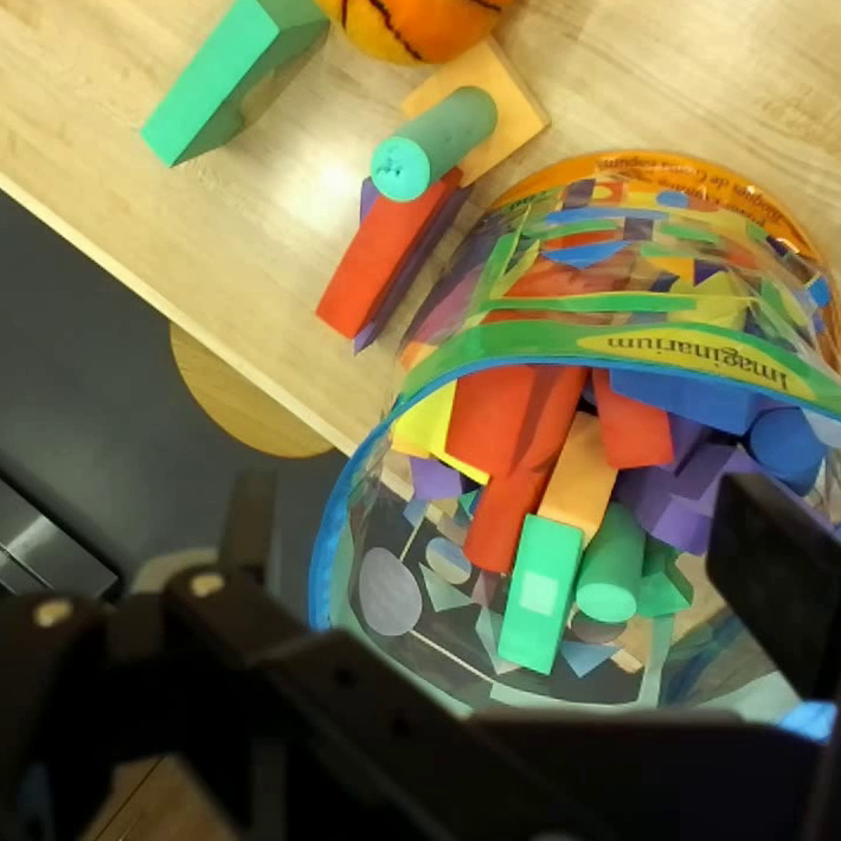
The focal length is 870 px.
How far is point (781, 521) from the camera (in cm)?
13.9
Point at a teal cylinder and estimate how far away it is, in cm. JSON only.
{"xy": [436, 143], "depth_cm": 50.2}
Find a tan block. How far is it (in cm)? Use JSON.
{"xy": [509, 107], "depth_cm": 58.4}
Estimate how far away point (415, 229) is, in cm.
59.5
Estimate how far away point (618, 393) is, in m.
0.508
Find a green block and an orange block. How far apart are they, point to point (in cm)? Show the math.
Green block: at (541, 595), depth ~ 56.5 cm
Orange block: at (578, 476), depth ~ 55.4 cm
Gap across the image ~ 8.1 cm
Depth gap = 56.5 - 55.4 = 1.1 cm
Total distance = sqrt(gap across the image**2 + depth gap**2) = sqrt(8.1**2 + 1.1**2) = 8.2 cm
